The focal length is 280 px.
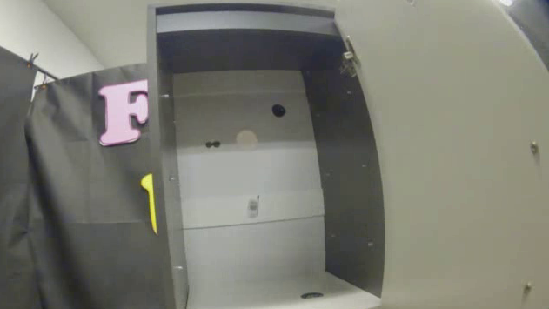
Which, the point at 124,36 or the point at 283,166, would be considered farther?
the point at 124,36

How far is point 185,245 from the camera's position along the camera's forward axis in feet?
2.027

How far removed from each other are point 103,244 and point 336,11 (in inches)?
43.99

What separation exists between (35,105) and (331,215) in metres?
1.366

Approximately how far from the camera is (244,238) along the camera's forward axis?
670 millimetres

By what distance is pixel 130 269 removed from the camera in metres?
0.836

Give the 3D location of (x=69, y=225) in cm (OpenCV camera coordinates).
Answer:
(-76.4, 29.5, 80.7)

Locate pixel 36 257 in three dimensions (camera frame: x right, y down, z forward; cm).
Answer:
(-88.6, 43.3, 70.3)

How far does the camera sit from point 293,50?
66.2 centimetres

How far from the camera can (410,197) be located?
1.355ft

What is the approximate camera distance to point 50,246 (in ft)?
2.444

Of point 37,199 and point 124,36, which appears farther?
point 124,36

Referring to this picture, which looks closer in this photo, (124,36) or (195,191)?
(195,191)

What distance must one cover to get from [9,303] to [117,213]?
0.602 meters

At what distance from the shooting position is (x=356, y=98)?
558 mm

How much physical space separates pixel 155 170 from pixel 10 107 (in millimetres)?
1064

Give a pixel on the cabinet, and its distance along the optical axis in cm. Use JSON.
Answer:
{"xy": [262, 205], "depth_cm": 70.6}

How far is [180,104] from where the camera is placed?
0.708 metres
